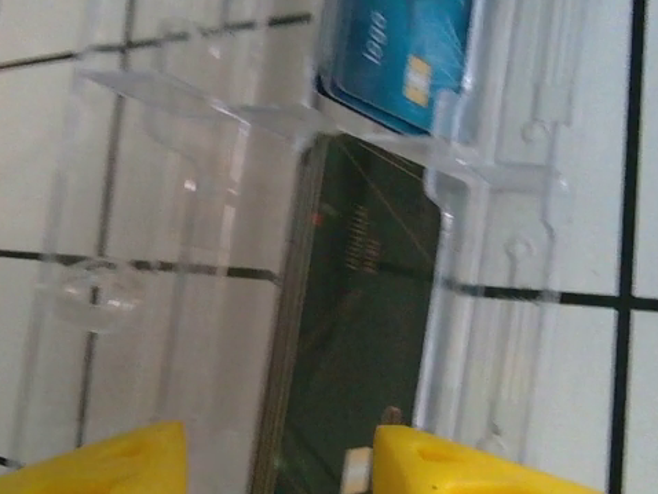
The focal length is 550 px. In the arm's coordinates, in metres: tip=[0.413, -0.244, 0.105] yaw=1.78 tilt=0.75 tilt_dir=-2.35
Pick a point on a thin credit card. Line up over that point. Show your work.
Thin credit card: pixel (361, 259)
Going straight down, the gripper lands at: (344, 426)
Offset right in the picture ~ 0.005 m
Offset up in the picture ~ 0.038 m
Picture right, in the arm's axes = (cos(yaw), sin(yaw)) = (cos(1.78), sin(1.78)) = (-0.208, 0.978)
Picture up, in the arm's axes = (-sin(yaw), cos(yaw)) = (-0.978, -0.208)
Move = offset right * picture right + offset up * picture up = 0.005 * (-0.208, 0.978) + 0.038 * (-0.978, -0.208) = (-0.038, -0.003) m
New position = tip + move = (0.413, -0.244) + (-0.038, -0.003) = (0.375, -0.247) m
Distance to move = sqrt((-0.038)**2 + (-0.003)**2) = 0.038 m
Lined up before the move (within 0.02 m)? 0.038 >= 0.02, so no
